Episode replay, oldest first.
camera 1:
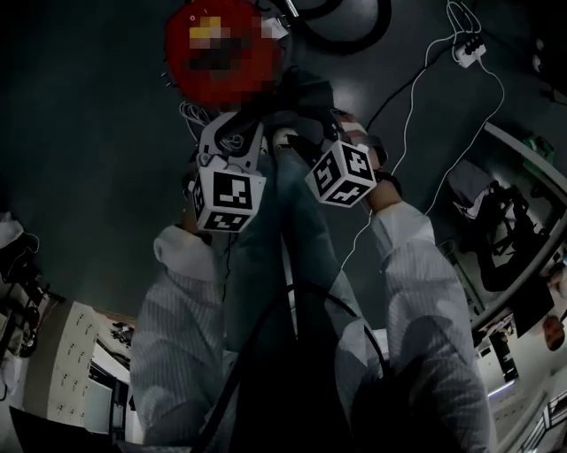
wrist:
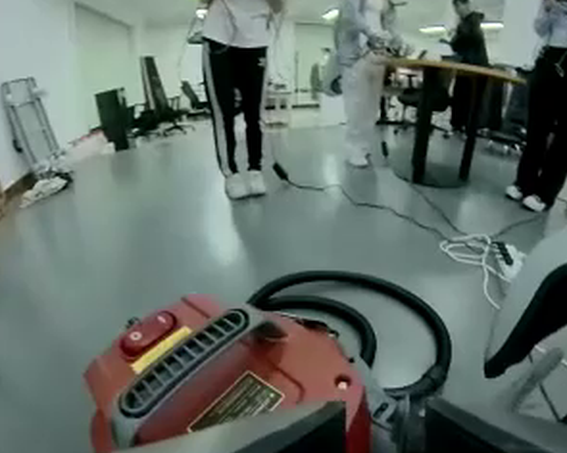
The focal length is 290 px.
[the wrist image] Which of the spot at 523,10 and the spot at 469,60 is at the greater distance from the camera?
spot at 523,10
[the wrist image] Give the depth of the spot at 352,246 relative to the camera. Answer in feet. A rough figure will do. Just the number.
4
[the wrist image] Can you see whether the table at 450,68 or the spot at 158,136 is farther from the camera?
spot at 158,136
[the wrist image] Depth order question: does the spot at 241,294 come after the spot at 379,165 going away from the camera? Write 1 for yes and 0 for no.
0
